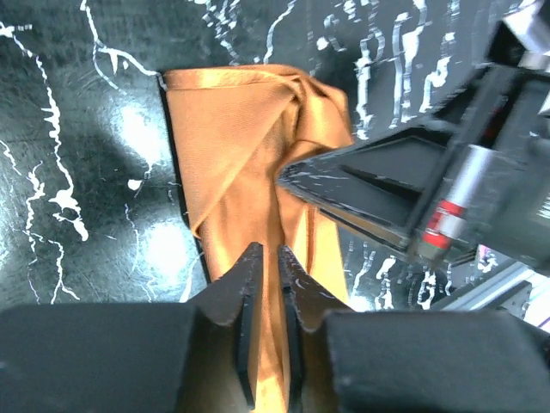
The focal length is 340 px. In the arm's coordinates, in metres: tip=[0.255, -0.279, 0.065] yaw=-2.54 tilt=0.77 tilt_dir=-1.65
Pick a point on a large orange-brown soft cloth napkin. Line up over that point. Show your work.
Large orange-brown soft cloth napkin: pixel (245, 120)
Going straight down, the gripper lands at: (223, 219)
Gap right in the image ≈ 0.012 m
Gap up in the image ≈ 0.055 m
Image right, in the arm's axes = (cos(yaw), sin(yaw)) = (cos(-2.54), sin(-2.54)) = (-0.824, -0.566)
Image up, in the arm's axes = (-sin(yaw), cos(yaw)) = (0.566, -0.824)
Move = gap right * image right + gap up * image up = 0.012 * (-0.824, -0.566) + 0.055 * (0.566, -0.824) = (0.021, -0.052) m
New position = tip + move = (0.255, -0.279) + (0.021, -0.052) = (0.276, -0.331) m
Length of the move = sqrt(0.021^2 + (-0.052)^2) = 0.056 m
Lined up before moving (within 0.02 m)? 0.056 >= 0.02, so no
